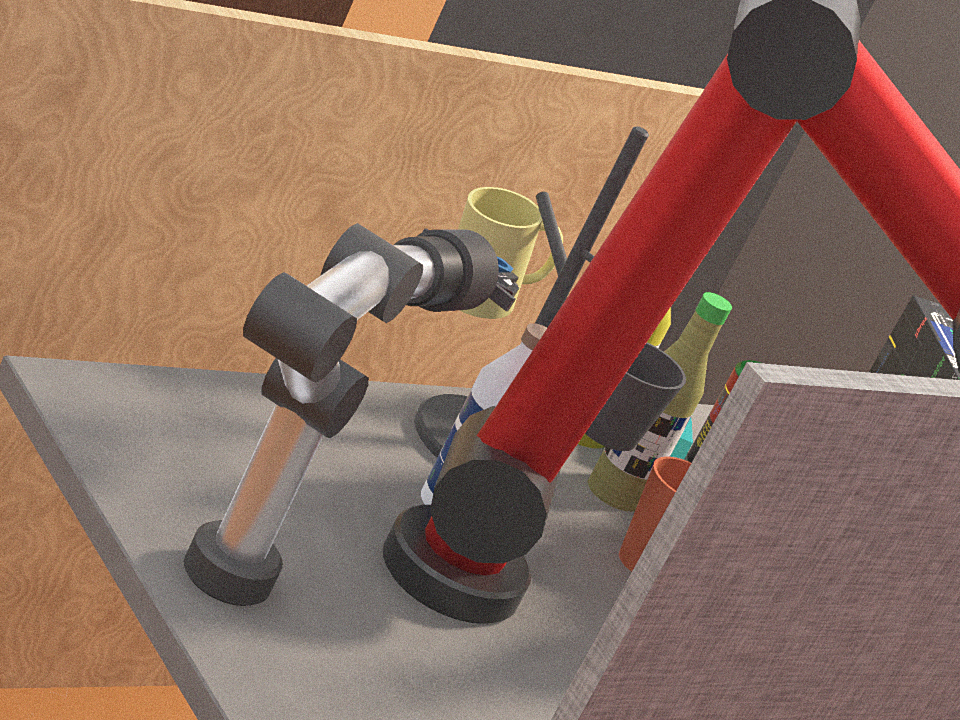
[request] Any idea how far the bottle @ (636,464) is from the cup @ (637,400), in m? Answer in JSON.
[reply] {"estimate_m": 0.17}
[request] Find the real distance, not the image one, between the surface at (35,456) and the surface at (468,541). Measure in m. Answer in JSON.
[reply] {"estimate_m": 0.69}
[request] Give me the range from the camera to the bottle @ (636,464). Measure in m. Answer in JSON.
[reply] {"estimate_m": 2.56}
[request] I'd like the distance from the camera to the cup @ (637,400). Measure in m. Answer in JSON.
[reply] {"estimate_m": 2.40}
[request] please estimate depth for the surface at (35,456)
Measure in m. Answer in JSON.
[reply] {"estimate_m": 2.77}
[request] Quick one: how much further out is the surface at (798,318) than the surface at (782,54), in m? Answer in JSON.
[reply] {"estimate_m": 1.46}
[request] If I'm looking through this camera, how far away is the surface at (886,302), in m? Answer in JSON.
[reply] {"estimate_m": 3.57}
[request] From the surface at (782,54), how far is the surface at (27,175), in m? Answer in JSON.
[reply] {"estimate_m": 0.84}
